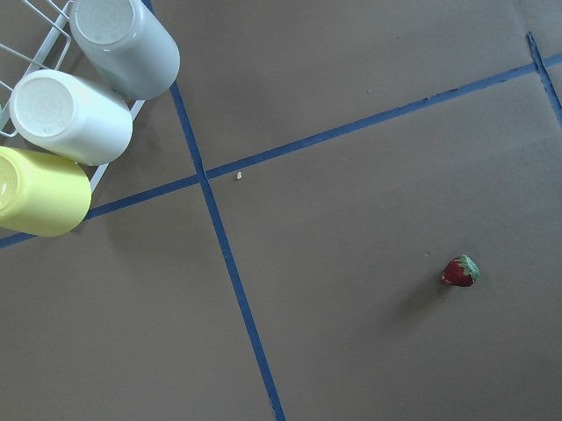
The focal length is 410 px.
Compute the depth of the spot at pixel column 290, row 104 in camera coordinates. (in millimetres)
454 millimetres
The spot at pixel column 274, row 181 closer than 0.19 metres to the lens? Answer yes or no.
No
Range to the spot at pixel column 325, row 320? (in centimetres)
43.5 centimetres
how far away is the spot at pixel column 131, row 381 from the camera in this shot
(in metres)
0.432 metres
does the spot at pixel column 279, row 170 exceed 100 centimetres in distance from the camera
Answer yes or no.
No
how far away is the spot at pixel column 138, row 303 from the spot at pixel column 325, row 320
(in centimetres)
20.1 centimetres
